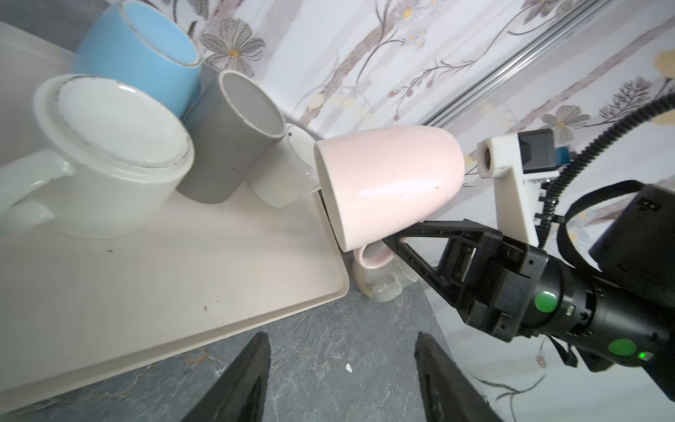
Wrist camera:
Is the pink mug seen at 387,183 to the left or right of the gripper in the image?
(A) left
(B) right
(B)
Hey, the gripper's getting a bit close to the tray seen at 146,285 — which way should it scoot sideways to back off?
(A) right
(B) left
(A)
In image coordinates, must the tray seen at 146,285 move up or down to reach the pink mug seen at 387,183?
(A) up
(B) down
(A)
